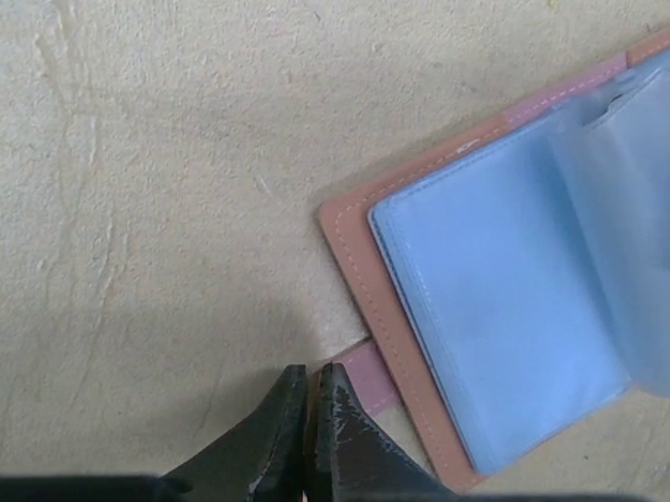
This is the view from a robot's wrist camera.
What distance separates the surface at x=204, y=341 from the camera, in cm? Leave out the unit. 14.8
The surface at x=386, y=144 and the surface at x=139, y=371: distance, in cm? Leave out the unit. 8.7
Find the distance between the surface at x=584, y=186 and the camera. Give it in cm. Leave out the unit. 15.1
What's nearer the camera in this picture, the surface at x=125, y=57 or the surface at x=372, y=297? surface at x=125, y=57
depth from camera for the surface at x=385, y=218
Give it in cm. Leave out the unit. 15.0
Tell me the distance from the camera to the surface at x=139, y=371. Give it in cm. Leave out the unit. 14.5
How far does the surface at x=386, y=144 lie from the point of view of this shot, in cm? Leave out the unit. 15.2
In three-dimensional space, how far apart are the surface at x=125, y=57 and the surface at x=584, y=186, in cm? Leave out the unit. 11.8
